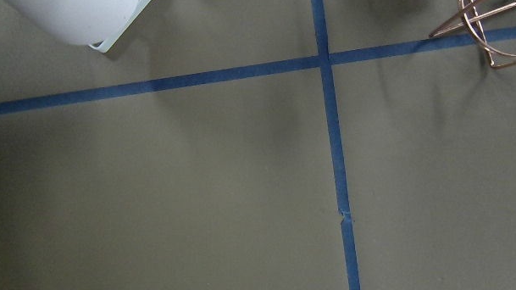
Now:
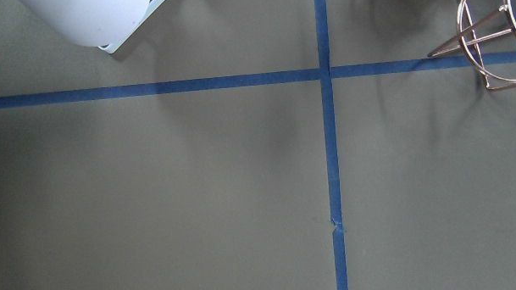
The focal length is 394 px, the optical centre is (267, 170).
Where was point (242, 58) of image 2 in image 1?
[239, 50]
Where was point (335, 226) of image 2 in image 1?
[343, 216]
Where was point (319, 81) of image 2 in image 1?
[318, 69]
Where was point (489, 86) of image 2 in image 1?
[494, 64]
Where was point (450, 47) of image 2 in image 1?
[451, 25]
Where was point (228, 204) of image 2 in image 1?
[233, 200]
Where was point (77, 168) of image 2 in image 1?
[77, 171]
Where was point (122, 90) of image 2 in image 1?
[118, 89]
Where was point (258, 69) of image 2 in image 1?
[255, 59]
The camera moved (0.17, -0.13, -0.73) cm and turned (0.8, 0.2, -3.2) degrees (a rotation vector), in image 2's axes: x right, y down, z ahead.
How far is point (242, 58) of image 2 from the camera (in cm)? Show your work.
Match in image 1: (239, 50)
Lens distortion: small
With the camera's turn undone = (239, 50) rotated by (-0.8, -0.2, 3.2) degrees = (244, 55)
Disparity in y = 55 - 58 = -3 px, too small to triangulate
Depth by eye ≈ 34.1 cm
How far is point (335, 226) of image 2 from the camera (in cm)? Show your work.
Match in image 1: (343, 216)
Lens distortion: small
With the camera's turn undone = (343, 216) rotated by (-0.8, -0.2, 3.2) degrees = (339, 226)
Disparity in x = 339 - 335 = 4 px, too small to triangulate
Depth by eye ≈ 35.2 cm
